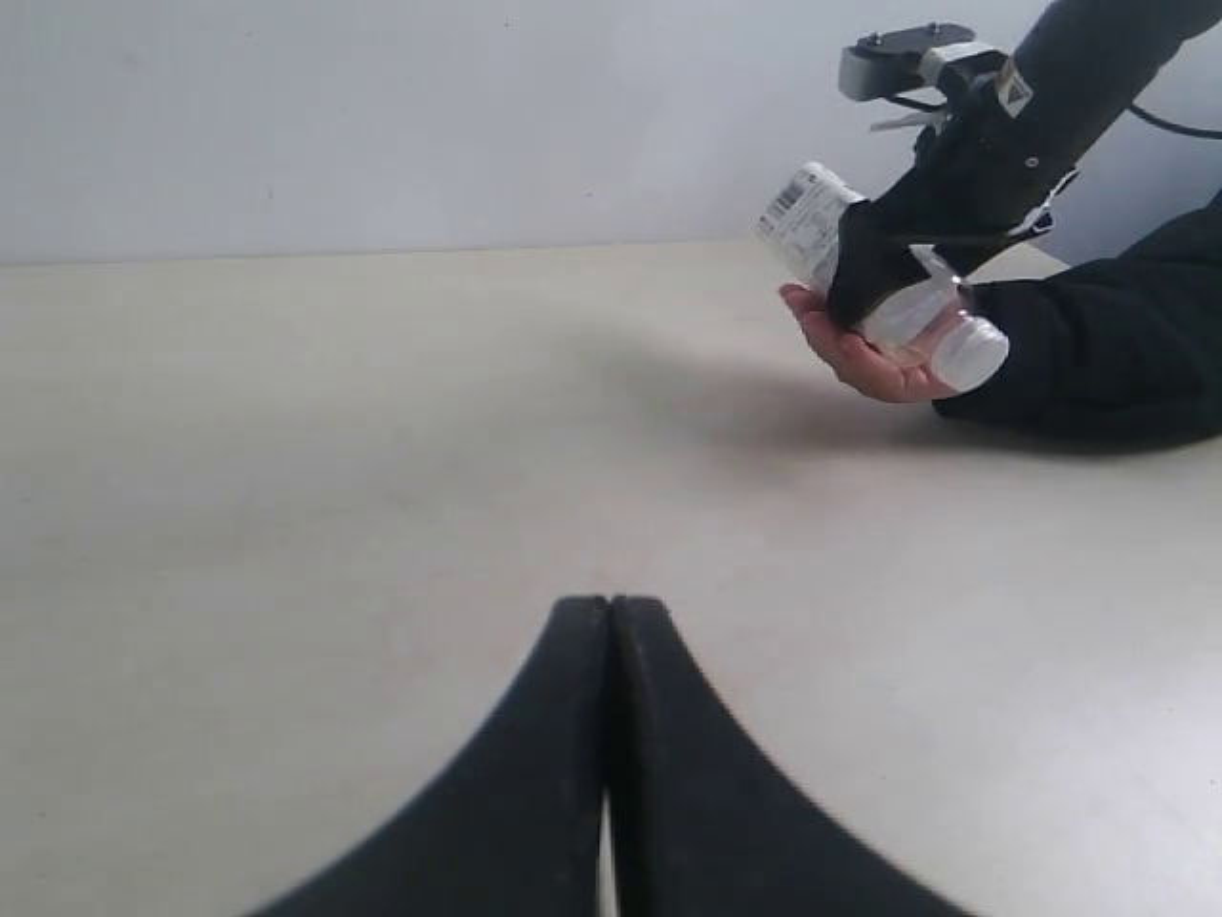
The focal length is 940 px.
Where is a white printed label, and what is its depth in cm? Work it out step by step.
Pixel: (799, 224)
Opposite edges: (785, 263), (847, 186)
Span in pixels = sqrt((847 - 785)**2 + (263 - 186)**2) = 99 px
Actual span ~ 5.5 cm
Depth = focal length * actual span / span in pixels = 940 * 5.5 / 99 = 52.2 cm
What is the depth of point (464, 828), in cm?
6.8
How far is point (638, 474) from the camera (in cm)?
51.2
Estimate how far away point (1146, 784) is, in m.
0.397
